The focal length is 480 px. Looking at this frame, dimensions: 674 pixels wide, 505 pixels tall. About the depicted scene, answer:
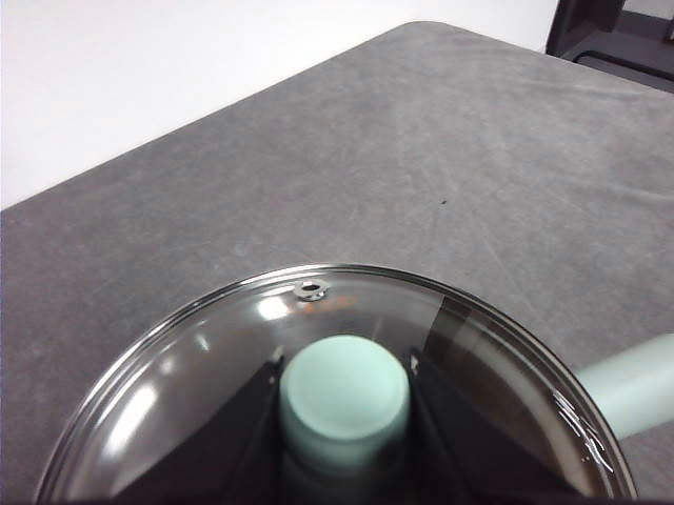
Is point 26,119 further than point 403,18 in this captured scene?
No

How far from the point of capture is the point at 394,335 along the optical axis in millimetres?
180

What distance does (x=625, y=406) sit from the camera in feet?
0.596

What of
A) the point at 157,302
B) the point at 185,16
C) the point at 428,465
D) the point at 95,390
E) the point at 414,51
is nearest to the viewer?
the point at 428,465

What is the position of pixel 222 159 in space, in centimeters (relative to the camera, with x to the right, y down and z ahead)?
(-12.3, -9.5, 48.3)

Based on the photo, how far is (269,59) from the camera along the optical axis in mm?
573

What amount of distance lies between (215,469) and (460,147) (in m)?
0.475

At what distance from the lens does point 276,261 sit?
1.267ft

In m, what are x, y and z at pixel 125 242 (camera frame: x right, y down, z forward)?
(-0.181, -0.009, 0.397)

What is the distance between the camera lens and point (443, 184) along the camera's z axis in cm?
46.0

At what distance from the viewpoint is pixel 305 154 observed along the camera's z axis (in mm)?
491

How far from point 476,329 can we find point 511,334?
0.040ft

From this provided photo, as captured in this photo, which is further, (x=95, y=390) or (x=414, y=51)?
(x=414, y=51)

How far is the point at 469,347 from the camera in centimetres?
17.4

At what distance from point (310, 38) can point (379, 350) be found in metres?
0.580

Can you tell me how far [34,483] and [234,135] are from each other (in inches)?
14.23

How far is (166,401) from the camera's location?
158 mm
